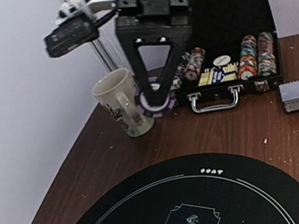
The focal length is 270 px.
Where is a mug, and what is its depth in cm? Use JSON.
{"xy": [119, 103], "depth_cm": 54.3}
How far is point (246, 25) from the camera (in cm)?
64.0
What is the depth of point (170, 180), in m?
0.472
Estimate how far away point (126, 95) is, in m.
0.544
